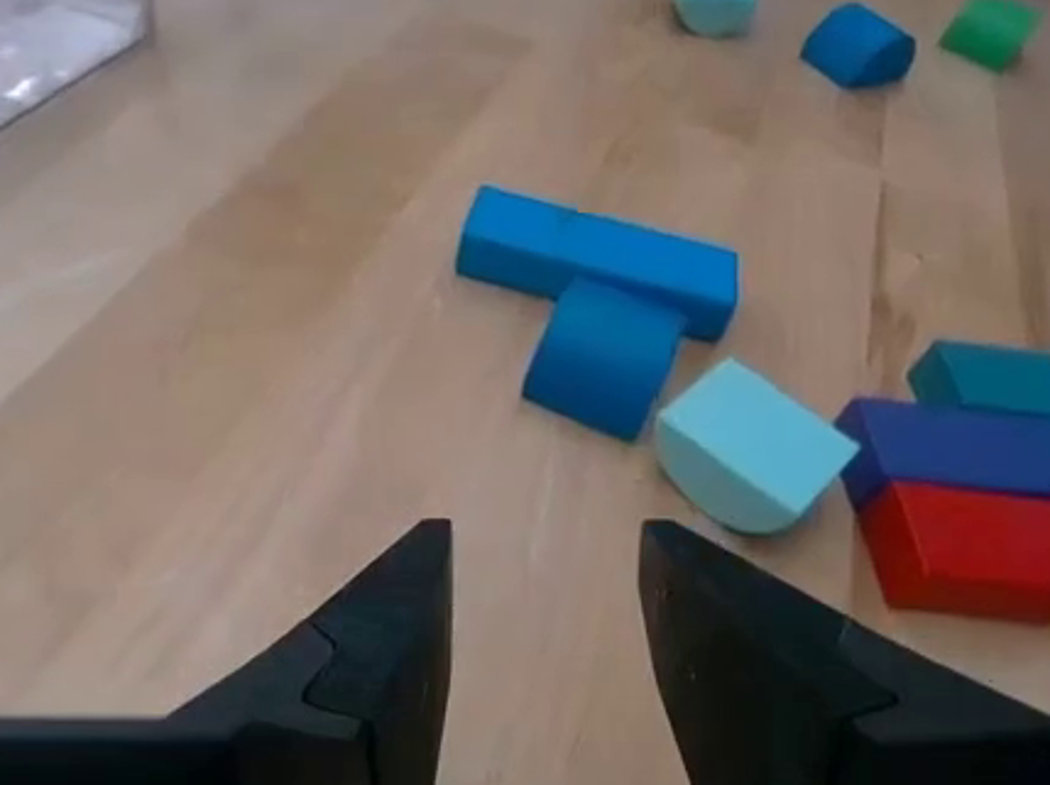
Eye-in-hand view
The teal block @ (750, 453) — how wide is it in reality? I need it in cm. The teal block @ (750, 453): about 3.6 cm.
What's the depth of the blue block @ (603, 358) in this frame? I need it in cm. About 18.3 cm from the camera.
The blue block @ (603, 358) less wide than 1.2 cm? no
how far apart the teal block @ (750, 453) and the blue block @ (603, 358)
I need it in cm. Roughly 3.9 cm in a straight line.
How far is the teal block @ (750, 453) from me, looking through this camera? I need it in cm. The camera is 16.9 cm from the teal block @ (750, 453).
